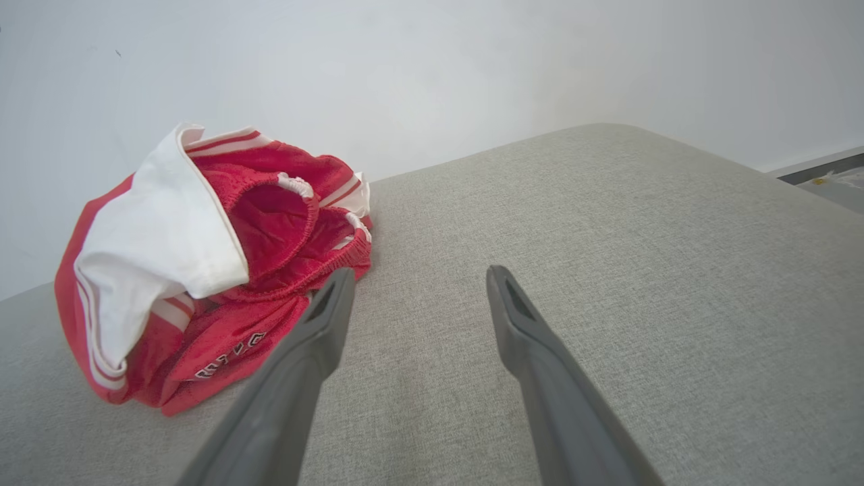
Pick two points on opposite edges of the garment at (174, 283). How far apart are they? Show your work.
Physical span ~ 18.5 cm
Endpoints: (79, 365), (325, 156)
Span in pixels = sqrt((325 - 79)**2 + (365 - 156)**2) = 323 px
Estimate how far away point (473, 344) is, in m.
0.190
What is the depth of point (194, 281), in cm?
16.2
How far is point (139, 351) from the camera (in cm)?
17.2
